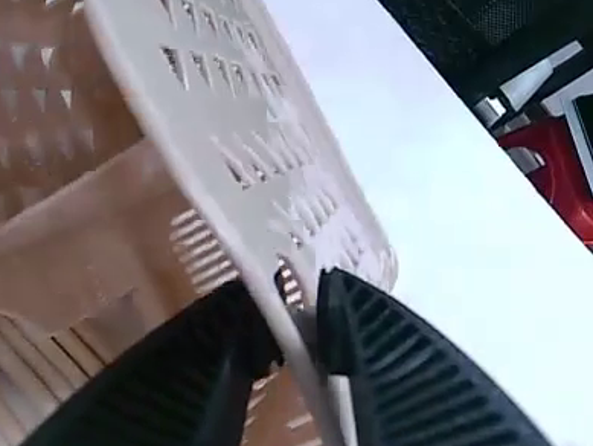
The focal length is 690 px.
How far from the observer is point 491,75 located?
2.236 feet

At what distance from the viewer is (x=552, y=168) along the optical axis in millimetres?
1303

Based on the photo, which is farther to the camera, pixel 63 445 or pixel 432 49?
pixel 432 49

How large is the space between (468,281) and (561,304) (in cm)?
9.9

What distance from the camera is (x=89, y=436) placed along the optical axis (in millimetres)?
90

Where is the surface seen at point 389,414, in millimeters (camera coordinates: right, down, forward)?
(12, 25, 93)

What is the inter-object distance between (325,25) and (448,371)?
1.157ft

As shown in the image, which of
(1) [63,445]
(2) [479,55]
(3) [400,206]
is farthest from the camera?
(2) [479,55]

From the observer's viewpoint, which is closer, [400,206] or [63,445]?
[63,445]

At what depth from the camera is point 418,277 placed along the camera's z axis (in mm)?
376

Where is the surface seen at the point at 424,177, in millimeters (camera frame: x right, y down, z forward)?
(79, -28, 421)

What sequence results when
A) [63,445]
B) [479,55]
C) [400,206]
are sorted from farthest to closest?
[479,55] → [400,206] → [63,445]

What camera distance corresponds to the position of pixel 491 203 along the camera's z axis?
46.2 cm

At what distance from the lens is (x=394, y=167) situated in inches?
15.96

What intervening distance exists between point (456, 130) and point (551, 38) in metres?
0.224

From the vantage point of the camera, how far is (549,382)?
0.413 metres

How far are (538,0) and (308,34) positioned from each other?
1.003 feet

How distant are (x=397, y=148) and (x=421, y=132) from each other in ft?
0.123

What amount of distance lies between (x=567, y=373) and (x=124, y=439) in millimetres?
398

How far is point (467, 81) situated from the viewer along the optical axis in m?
0.705

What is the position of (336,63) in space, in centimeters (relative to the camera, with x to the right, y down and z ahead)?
(2.4, -9.7, 41.2)

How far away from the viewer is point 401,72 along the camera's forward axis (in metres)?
0.459
